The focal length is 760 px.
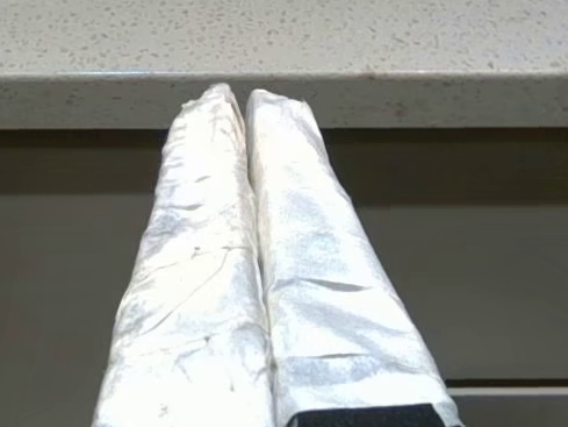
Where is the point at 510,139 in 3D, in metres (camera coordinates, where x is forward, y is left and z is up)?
(0.414, -0.116, 0.040)

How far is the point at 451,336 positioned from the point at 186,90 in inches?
12.59

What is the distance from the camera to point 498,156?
0.423 meters

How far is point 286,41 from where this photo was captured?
377 mm

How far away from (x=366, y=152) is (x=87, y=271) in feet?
0.657

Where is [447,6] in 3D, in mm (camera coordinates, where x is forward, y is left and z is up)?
(404, -84, 108)

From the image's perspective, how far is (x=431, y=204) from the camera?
0.453 meters

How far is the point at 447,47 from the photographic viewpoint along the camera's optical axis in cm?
38.3

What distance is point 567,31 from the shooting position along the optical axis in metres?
0.397

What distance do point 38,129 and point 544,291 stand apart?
1.148 feet

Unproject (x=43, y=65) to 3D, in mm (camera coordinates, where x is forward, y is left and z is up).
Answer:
(352, 117, 72)

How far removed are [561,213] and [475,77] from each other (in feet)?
0.432

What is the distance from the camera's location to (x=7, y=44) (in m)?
0.359

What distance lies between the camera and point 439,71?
0.373 meters

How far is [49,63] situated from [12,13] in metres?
0.046

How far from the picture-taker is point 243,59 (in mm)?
366

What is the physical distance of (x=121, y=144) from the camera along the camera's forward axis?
395mm
